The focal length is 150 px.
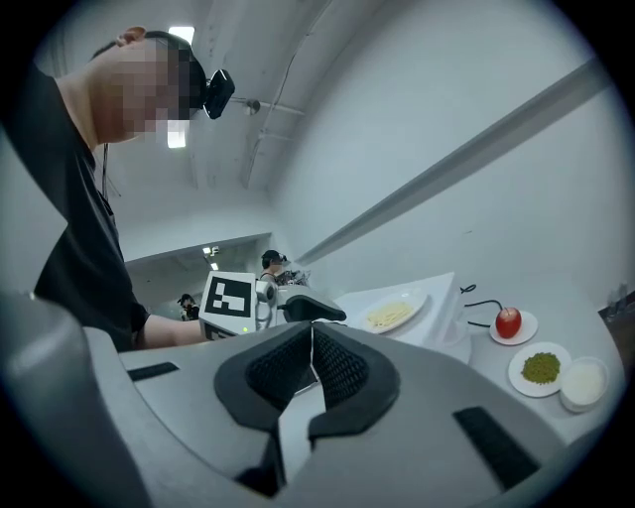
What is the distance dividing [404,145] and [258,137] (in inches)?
71.28

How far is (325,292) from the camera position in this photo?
238.7 centimetres

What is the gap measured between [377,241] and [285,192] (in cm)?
169.0

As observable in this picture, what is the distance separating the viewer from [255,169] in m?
2.320

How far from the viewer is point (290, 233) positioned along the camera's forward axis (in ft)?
8.371

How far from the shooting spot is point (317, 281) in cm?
249.7

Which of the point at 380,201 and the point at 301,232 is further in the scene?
the point at 301,232

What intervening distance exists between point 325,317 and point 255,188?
3199 millimetres

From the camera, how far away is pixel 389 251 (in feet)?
4.448

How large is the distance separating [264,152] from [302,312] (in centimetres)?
259.7

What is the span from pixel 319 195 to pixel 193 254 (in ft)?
14.592

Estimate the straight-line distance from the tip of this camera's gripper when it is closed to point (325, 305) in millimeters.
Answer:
120

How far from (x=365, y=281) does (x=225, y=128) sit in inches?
107.82

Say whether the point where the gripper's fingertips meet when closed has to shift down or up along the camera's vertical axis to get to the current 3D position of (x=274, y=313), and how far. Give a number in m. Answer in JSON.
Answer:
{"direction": "down", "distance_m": 0.031}

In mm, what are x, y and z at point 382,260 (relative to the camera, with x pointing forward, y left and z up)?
(1436, -661, -91)

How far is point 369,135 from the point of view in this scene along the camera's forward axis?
1.045m

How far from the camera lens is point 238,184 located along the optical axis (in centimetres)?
264.6

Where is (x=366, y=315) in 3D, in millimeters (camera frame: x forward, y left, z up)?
(314, -112, -144)

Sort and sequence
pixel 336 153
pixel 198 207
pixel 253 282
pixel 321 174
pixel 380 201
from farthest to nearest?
1. pixel 198 207
2. pixel 321 174
3. pixel 336 153
4. pixel 380 201
5. pixel 253 282

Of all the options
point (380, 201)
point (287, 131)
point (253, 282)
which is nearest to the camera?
point (253, 282)

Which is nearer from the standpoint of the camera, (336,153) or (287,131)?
(336,153)

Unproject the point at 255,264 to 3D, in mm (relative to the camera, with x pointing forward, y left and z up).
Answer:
(4905, 2096, -445)

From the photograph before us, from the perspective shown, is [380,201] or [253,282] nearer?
[253,282]

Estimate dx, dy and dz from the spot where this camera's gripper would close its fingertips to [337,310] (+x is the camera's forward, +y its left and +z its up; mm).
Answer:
(111, -39, -36)

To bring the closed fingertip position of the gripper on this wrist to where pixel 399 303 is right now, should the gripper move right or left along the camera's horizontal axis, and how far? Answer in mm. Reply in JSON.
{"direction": "right", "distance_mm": 180}

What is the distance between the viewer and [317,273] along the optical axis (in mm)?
2450

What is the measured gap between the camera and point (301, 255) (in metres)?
2.420
